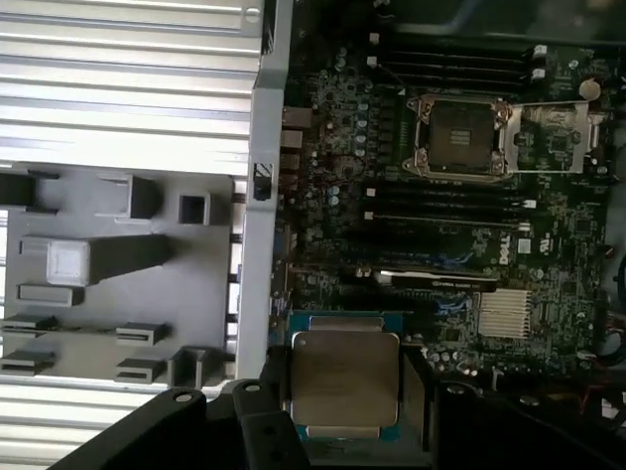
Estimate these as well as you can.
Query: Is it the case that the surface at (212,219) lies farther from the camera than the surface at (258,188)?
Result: Yep
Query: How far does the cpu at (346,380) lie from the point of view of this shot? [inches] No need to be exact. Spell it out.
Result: Six inches
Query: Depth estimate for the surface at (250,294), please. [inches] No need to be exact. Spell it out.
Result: Eight inches
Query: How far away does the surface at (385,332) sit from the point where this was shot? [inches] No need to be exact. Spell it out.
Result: Six inches
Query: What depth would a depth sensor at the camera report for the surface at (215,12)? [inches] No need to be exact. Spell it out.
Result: Fifteen inches
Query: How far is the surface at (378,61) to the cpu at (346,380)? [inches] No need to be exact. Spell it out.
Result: Twelve inches
